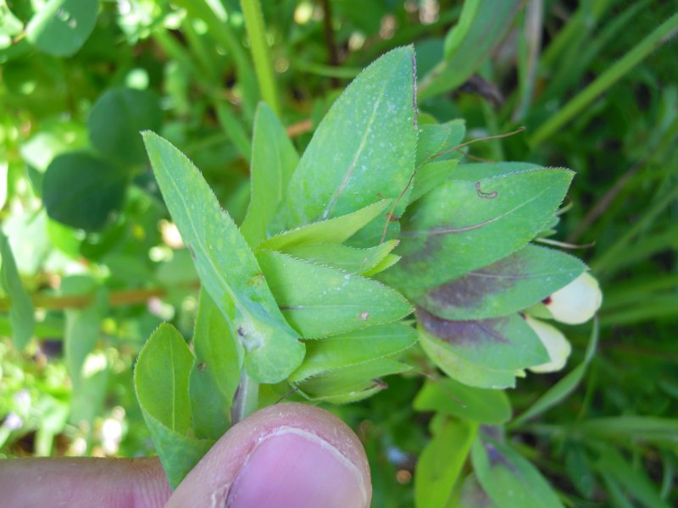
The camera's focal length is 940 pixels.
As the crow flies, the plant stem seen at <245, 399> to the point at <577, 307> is 0.04 m.
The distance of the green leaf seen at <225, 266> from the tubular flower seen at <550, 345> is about 0.05 m.
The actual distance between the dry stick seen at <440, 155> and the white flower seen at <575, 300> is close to 0.03 m.
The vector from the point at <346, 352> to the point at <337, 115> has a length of 0.03 m.
